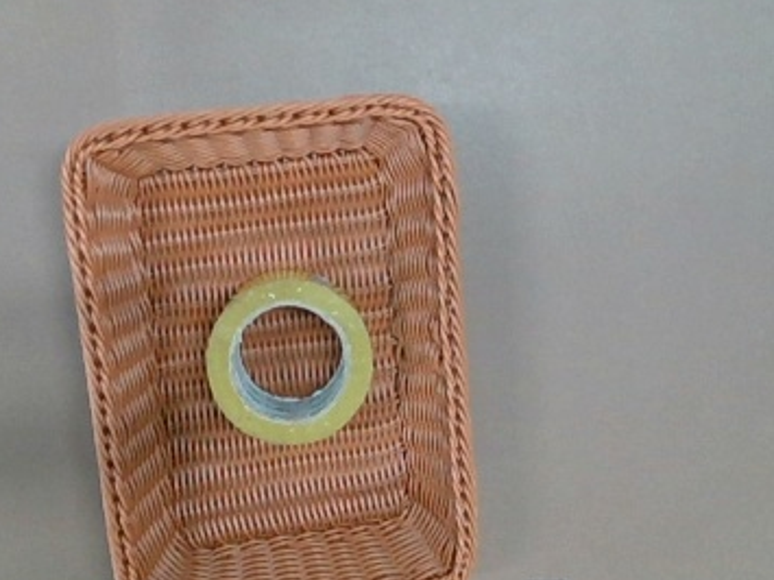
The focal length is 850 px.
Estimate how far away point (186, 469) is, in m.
0.600
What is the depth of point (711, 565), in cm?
63.3
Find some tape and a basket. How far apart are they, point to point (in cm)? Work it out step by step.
Tape: at (277, 419), depth ≈ 56.9 cm
Basket: at (234, 528), depth ≈ 61.0 cm
Gap across the image ≈ 9.2 cm
Depth gap = 61.0 − 56.9 = 4.1 cm
Total distance = √(gap across the image² + depth gap²) = √(9.2² + 4.1²) = 10.1 cm
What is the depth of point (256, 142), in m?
0.547
